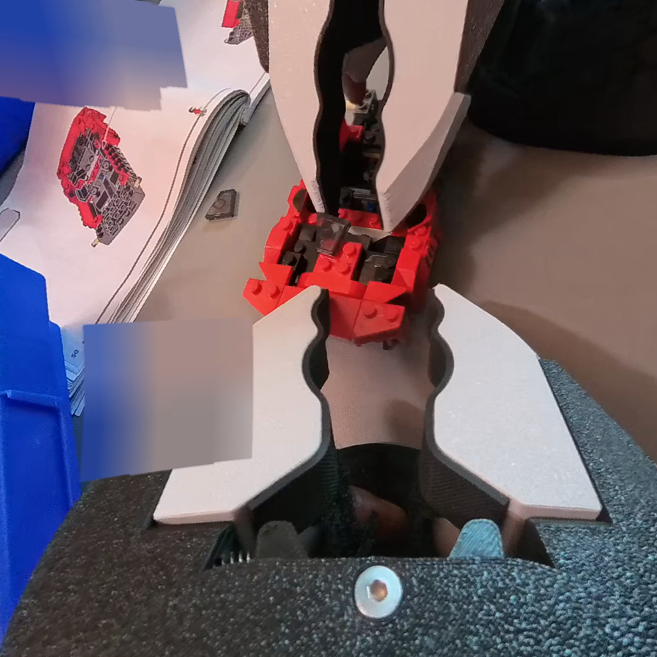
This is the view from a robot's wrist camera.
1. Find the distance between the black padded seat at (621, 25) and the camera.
0.160 m
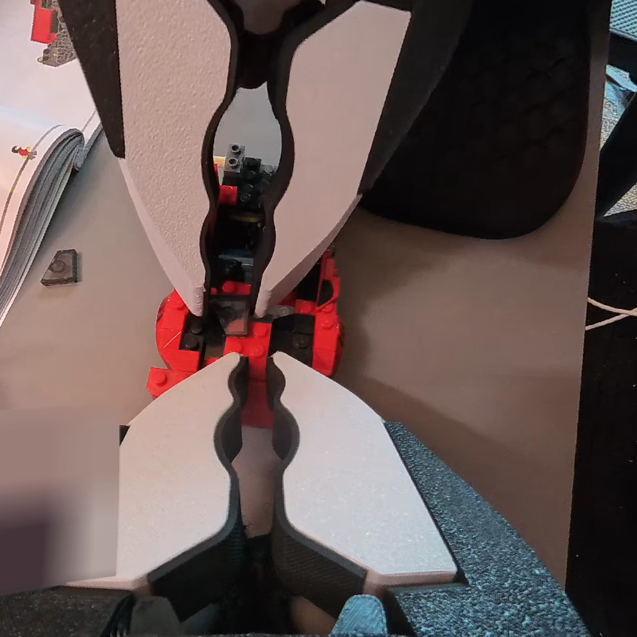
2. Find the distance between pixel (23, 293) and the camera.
0.171 m
